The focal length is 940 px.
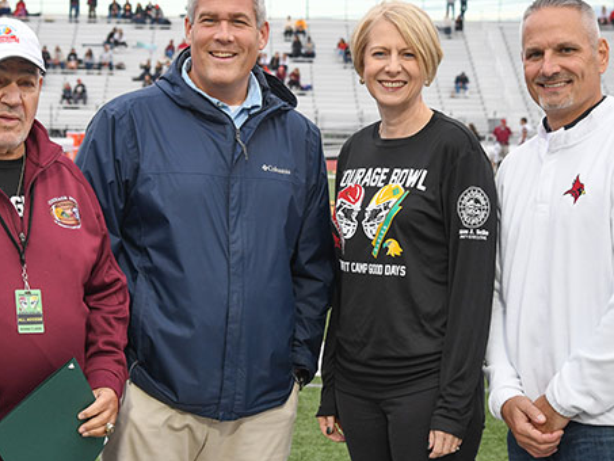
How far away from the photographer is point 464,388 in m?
2.43

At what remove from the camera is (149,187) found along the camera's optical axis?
2502 mm

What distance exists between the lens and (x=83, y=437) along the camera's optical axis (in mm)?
2135

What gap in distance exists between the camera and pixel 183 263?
2486 millimetres

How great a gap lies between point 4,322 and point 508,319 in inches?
49.5

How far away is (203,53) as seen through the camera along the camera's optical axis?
2587 mm

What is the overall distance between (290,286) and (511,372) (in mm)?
624

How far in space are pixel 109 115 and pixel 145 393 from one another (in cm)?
77

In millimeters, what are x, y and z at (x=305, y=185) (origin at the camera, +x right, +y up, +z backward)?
(-6, 130, -2698)

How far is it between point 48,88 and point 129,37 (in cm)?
715

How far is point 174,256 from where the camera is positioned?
2.50 metres

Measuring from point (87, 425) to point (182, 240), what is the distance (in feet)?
1.91

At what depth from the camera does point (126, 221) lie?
2581mm

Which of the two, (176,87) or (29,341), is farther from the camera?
(176,87)

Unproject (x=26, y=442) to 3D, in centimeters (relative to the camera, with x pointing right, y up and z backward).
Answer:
(-62, -47, -202)

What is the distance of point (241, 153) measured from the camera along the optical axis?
2.58 metres

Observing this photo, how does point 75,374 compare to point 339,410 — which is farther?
point 339,410

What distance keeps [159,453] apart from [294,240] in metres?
0.70

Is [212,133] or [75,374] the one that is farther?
[212,133]

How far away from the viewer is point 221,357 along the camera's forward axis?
8.27ft

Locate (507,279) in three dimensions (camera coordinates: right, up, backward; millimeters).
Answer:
(507, -126, -2484)
